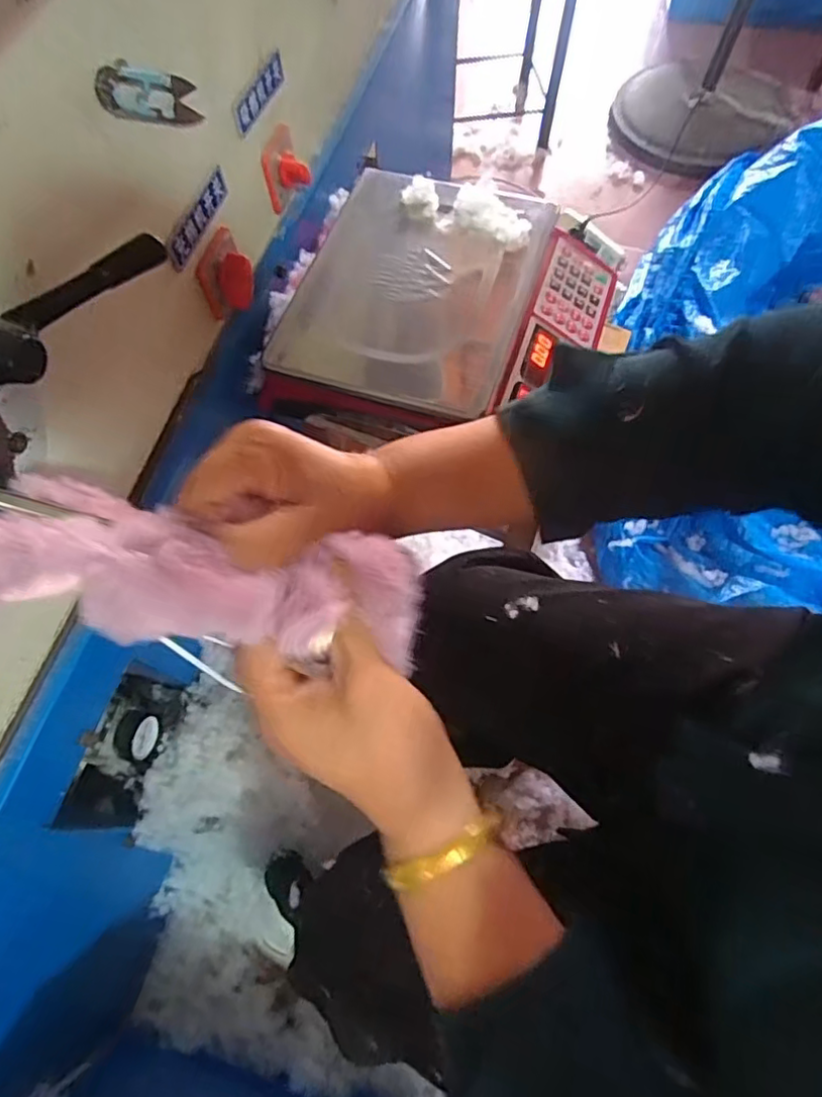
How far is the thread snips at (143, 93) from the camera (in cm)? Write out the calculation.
Endpoints: (94, 85), (204, 116)
Real span ~ 8.0 cm
Span in the image = sqrt((204 - 94)**2 + (116 - 85)**2) = 114 px
Focal length ~ 600 px
Distance from the camera = focal length * real span / span in the image = 600 * 8.0 / 114 = 42.1 cm
